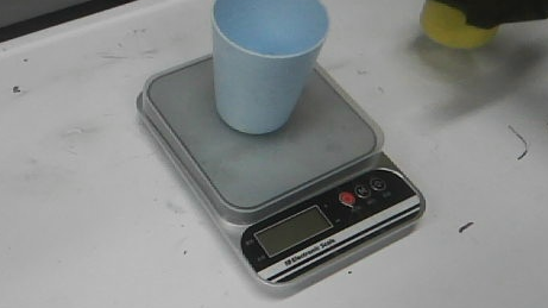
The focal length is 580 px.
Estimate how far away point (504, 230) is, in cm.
44.0
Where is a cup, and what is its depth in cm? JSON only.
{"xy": [270, 23], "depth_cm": 40.9}
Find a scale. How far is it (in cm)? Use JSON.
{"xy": [304, 198], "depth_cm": 41.7}
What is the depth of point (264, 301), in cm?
39.7
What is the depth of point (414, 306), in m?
0.401
